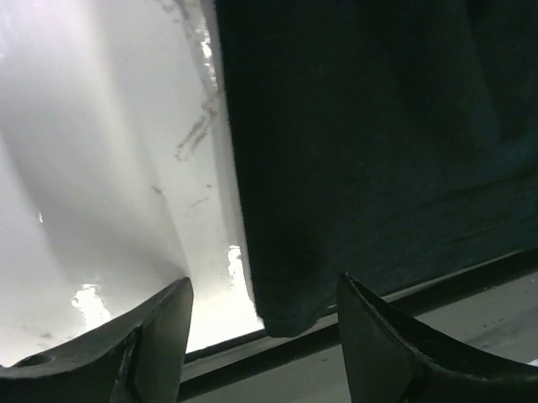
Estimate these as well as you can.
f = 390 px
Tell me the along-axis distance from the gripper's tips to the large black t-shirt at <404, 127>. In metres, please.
around 0.045 m
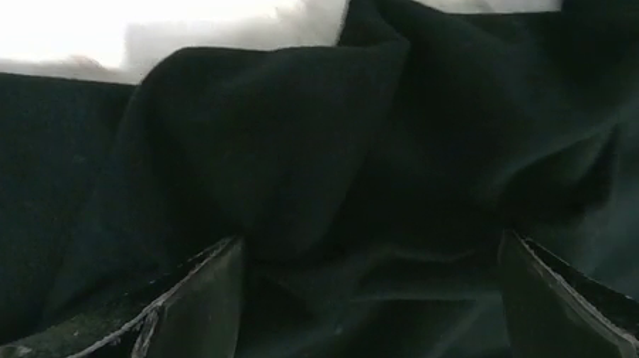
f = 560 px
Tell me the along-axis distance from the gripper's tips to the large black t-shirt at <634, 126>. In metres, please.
around 0.028 m
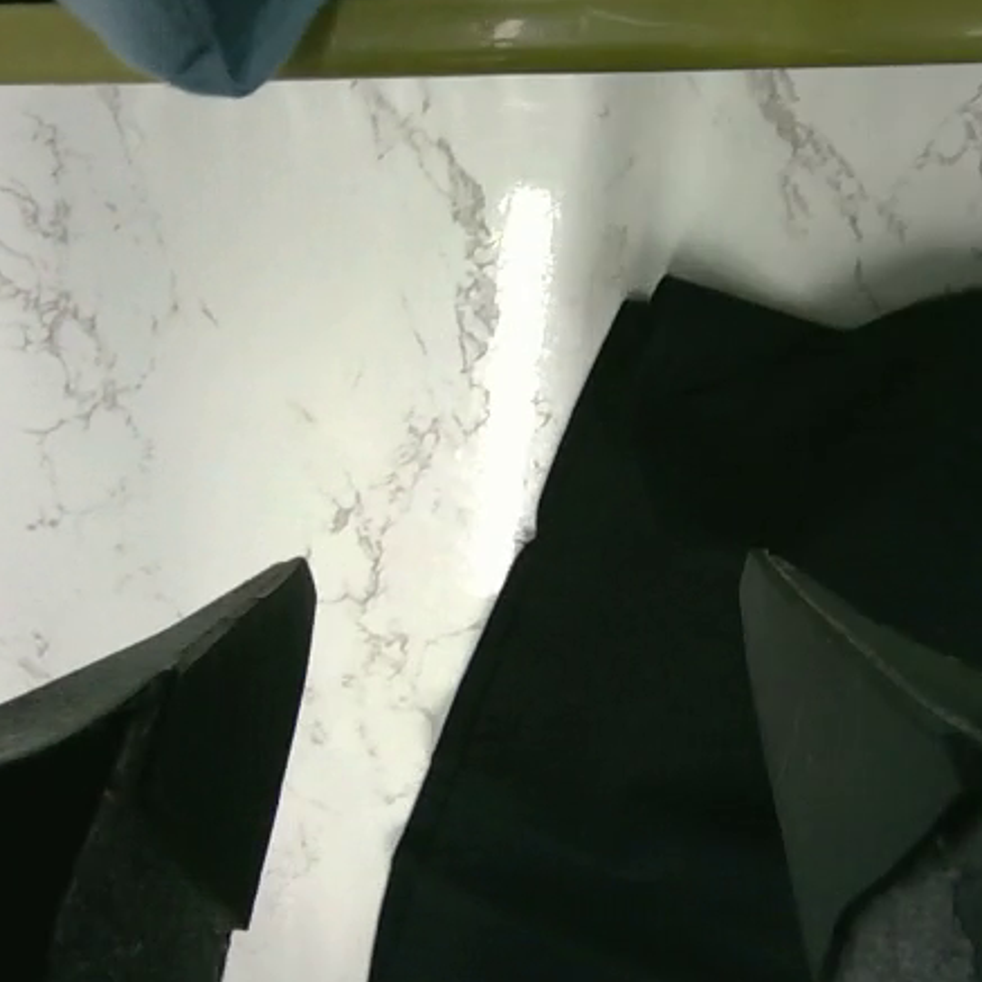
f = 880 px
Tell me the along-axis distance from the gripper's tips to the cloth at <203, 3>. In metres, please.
around 0.012 m
